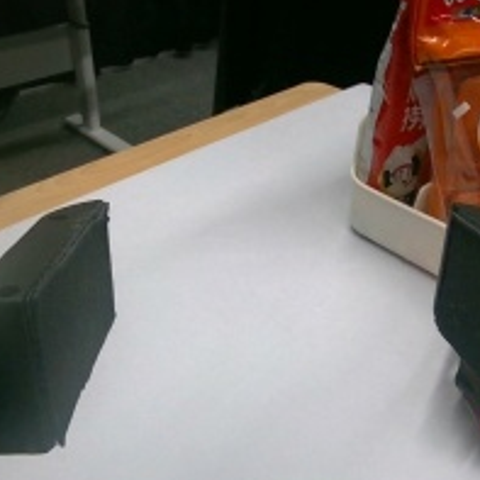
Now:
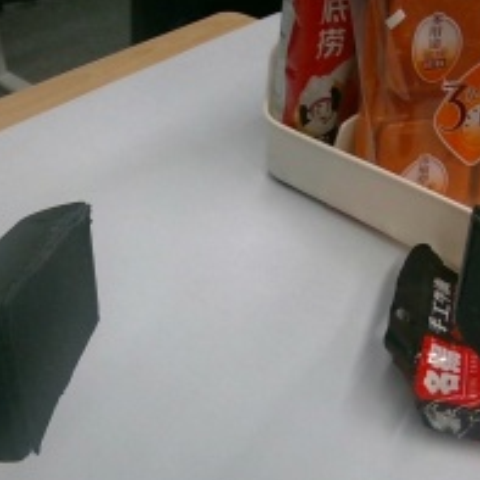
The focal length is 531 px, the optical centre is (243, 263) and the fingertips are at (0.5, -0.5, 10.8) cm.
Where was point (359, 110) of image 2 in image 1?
[432, 180]
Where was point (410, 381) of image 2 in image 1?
[479, 418]
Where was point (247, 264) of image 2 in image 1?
[331, 306]
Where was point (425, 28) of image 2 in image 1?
out of view
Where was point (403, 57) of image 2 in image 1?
[469, 140]
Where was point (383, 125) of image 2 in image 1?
[454, 194]
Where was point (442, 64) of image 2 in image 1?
out of view
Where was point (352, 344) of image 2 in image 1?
[427, 382]
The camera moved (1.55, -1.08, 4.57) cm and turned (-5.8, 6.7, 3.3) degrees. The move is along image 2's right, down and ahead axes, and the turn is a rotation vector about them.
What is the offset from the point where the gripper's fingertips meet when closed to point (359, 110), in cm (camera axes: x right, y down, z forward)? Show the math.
In image 1: (432, 180)
Lens distortion: small
Corrected for the turn = (432, 180) rotated by (5.8, -6.7, -3.3) degrees = (361, 119)
Shift in y = 119 − 110 = 9 px, too small to triangulate
Depth ≈ 32.8 cm
Right of the camera = (x − centre x) × depth ÷ focal length = (359 − 243) × 32.8 ÷ 531 = 7.2 cm
Down from the camera = (y − centre y) × depth ÷ focal length = (110 − 263) × 32.8 ÷ 531 = -9.5 cm
From the fingertips = (right, down, depth) − fingertips = (7.2, -9.5, 32.8) − (0.5, -0.5, 10.8) = (6.7, -9.0, 22.0) cm
Would closing now pinch that exact spot? no
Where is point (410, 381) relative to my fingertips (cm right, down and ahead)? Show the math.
In image 1: (479, 418)
Lens distortion: small
Corrected for the turn = (479, 418) rotated by (5.8, -6.7, -3.3) degrees = (410, 345)
Shift in y = 345 − 381 = -36 px
Pixels from centre = 345 − 263 = 82 px
Depth = (focal length × move down − pixels from centre × move ahead) ÷ shift = (531 × (-1.08) − 82 × 4.57) ÷ (-36) = (-573.48 − 374.74) ÷ (-36) = -948.22 ÷ (-36) = 26.3 cm
Right of the camera = (x − centre x) × depth ÷ focal length = (410 − 243) × 26.3 ÷ 531 = 8.3 cm
Down from the camera = (y − centre y) × depth ÷ focal length = (381 − 263) × 26.3 ÷ 531 = 5.8 cm
From the fingertips = (right, down, depth) − fingertips = (8.3, 5.8, 26.3) − (0.5, -0.5, 10.8) = (7.8, 6.3, 15.5) cm
Would closing now pinch that exact spot? no
